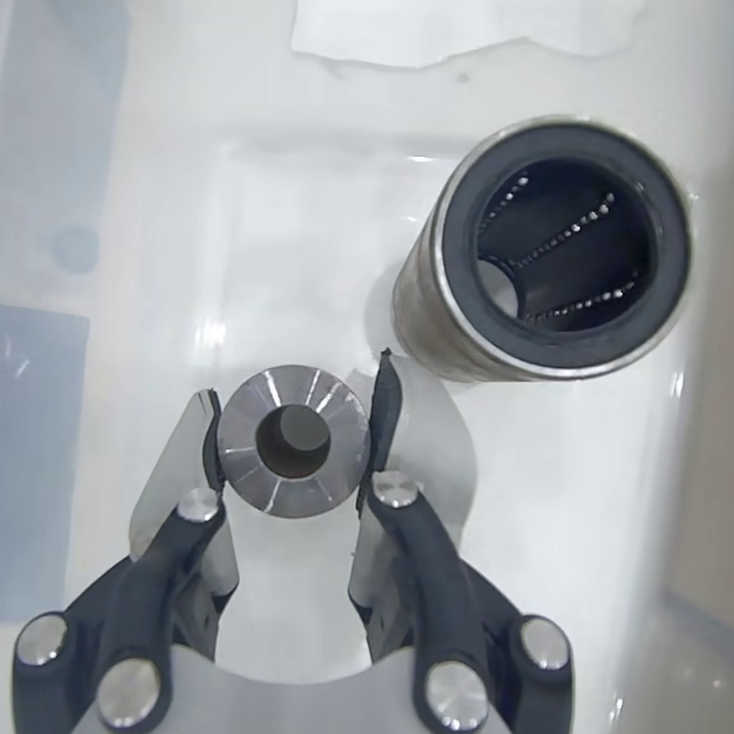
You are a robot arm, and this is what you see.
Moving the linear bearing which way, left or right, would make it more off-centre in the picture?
Right.
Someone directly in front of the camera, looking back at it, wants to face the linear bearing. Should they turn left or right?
Left.
